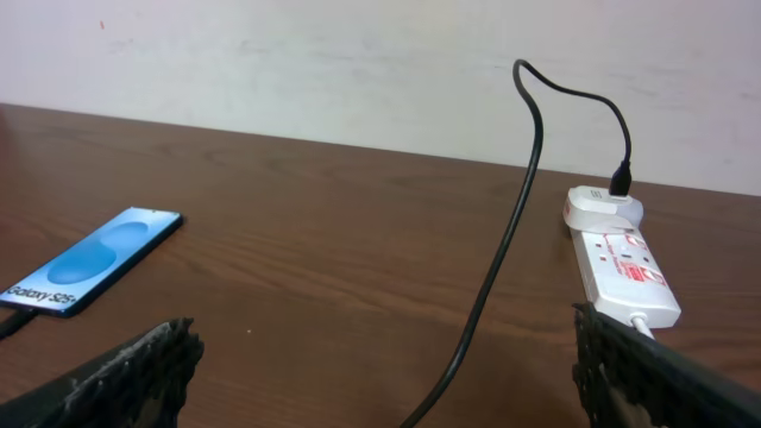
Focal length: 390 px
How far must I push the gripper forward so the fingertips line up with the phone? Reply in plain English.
21.3 centimetres in the pointing direction.
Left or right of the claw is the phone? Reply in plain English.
I'm going with left.
